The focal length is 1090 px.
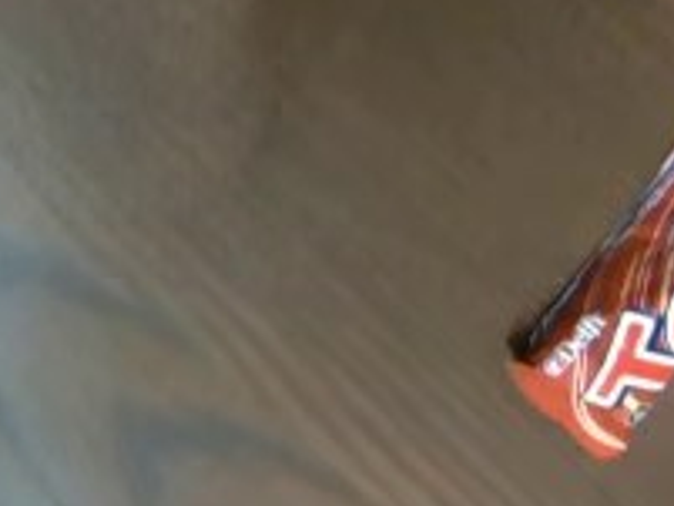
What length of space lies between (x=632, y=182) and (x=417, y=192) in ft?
0.24

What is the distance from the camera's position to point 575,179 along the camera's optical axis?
39.1 cm

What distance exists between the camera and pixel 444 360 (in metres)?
0.39

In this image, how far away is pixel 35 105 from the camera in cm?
34.6

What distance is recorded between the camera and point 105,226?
356 millimetres

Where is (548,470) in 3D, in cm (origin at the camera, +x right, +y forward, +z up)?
(6.9, 40.3, -7.5)

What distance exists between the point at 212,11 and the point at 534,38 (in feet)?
0.35

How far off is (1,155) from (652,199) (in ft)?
0.71

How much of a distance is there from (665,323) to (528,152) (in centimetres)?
6.9

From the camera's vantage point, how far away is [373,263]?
1.244ft

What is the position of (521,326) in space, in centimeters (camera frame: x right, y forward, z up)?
(5.9, 39.4, -2.5)

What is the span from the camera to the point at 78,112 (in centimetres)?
34.9

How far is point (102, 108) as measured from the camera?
0.35 metres

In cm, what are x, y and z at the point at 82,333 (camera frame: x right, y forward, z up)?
(-8.6, 35.9, -2.7)

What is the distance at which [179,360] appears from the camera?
36.8cm

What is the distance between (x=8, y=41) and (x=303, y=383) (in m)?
0.15

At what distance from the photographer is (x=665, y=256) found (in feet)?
1.25
